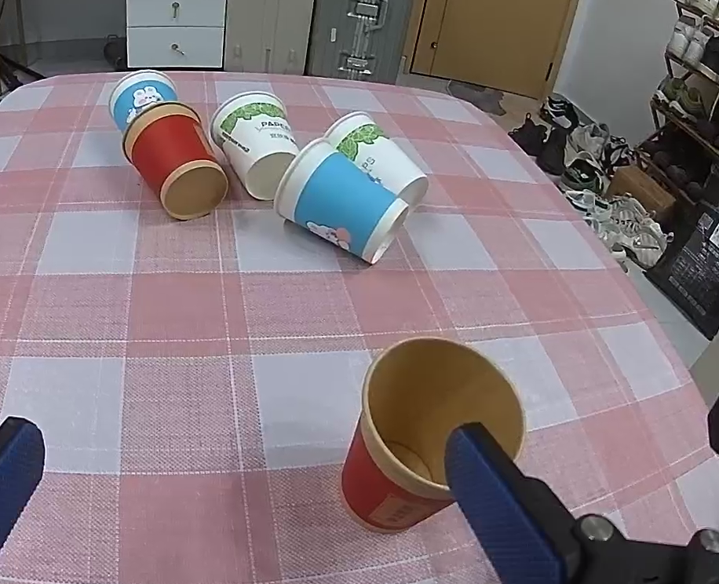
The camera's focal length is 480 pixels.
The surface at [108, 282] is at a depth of 0.30 metres.
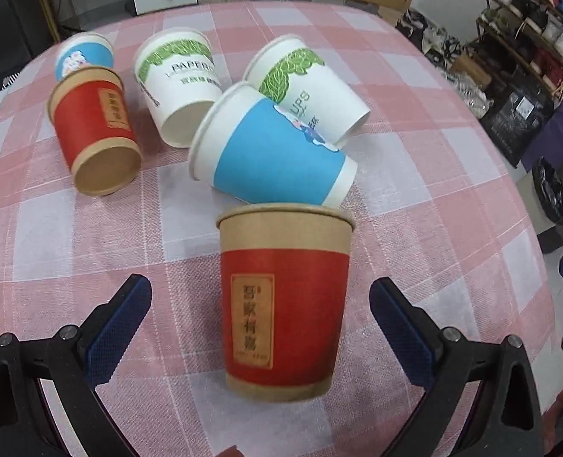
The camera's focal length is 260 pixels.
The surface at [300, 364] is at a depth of 0.10 metres.
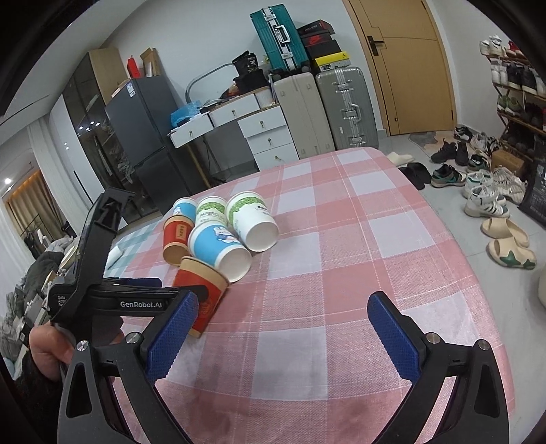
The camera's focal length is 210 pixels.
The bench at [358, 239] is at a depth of 0.27 metres.
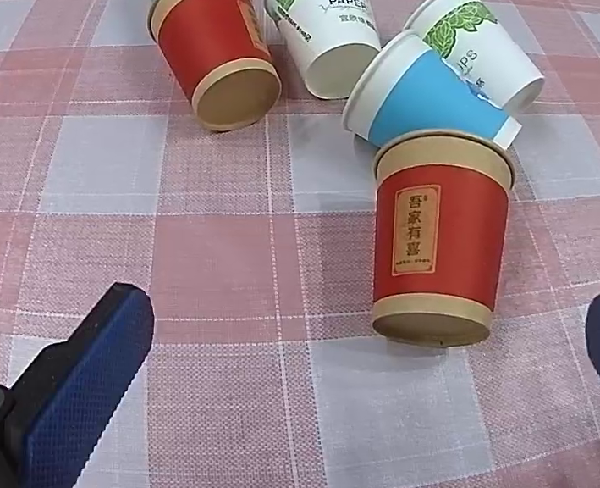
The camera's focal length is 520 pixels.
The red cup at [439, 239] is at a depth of 0.21 metres.
